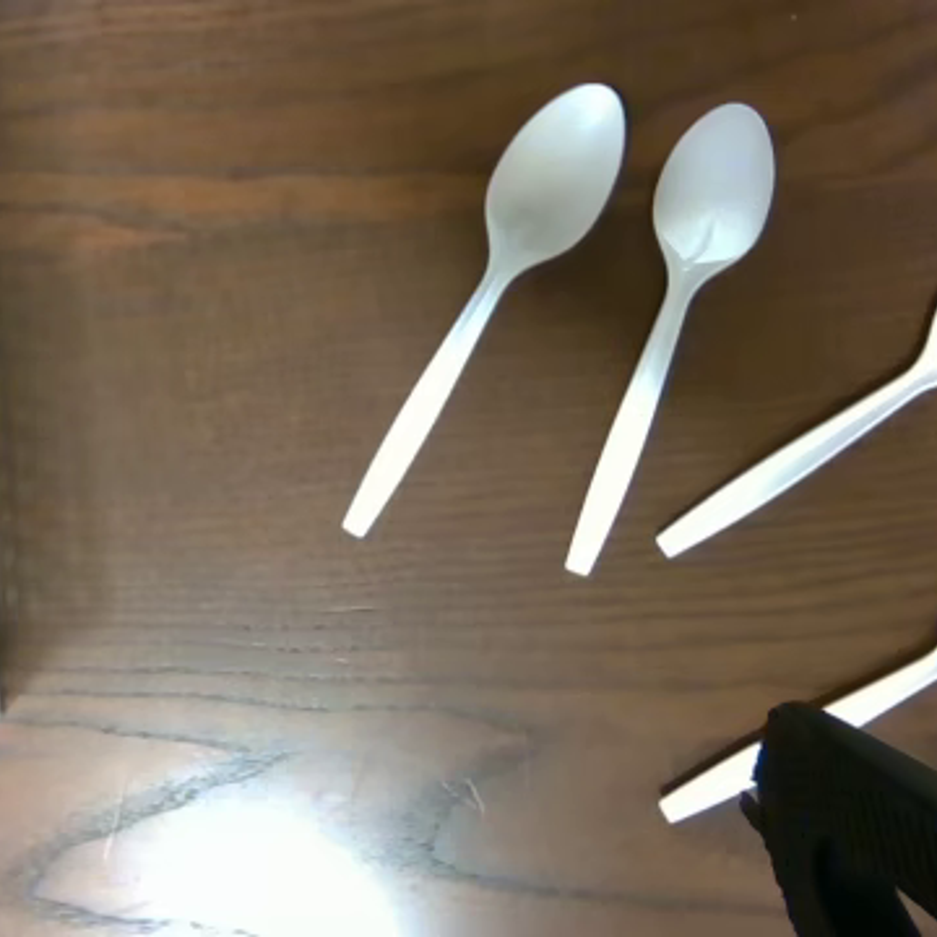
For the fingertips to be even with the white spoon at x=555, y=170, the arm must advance 22.1 cm.
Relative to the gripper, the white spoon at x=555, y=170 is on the right.
